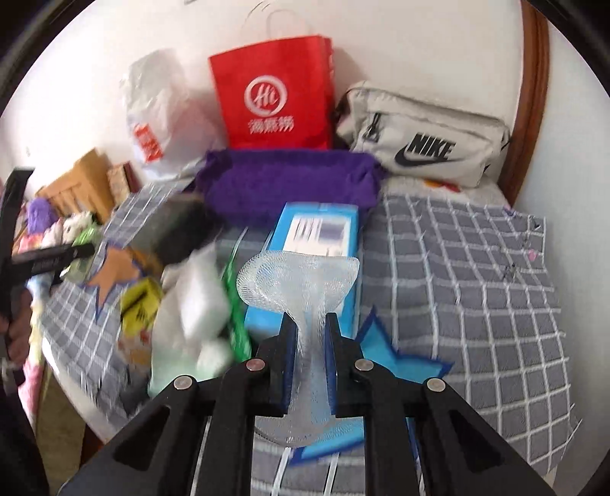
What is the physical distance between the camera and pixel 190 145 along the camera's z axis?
421 mm

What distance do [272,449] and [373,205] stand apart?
0.992 ft

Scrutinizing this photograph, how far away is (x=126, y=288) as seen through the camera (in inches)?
11.10

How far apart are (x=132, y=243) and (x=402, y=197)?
16.63 inches

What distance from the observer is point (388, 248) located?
0.295m

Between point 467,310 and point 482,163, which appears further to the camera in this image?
point 482,163

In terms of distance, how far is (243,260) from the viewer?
301mm

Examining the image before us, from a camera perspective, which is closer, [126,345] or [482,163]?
[126,345]

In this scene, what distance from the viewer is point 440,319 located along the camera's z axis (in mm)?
212

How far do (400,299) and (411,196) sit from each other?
21.0 centimetres

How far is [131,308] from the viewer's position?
9.24 inches

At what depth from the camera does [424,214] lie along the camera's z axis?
0.335 m

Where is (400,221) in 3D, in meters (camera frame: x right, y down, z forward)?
(0.135, -0.056, 0.326)

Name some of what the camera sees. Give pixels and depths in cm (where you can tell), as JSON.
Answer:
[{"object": "blue box", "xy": [320, 243], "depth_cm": 23.0}, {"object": "white mesh pouch", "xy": [301, 290]}]

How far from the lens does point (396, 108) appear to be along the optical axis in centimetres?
33.7

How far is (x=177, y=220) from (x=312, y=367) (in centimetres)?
26.5

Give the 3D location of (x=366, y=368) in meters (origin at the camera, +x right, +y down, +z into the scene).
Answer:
(0.019, 0.037, 0.073)

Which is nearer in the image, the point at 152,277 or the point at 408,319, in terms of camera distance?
the point at 408,319
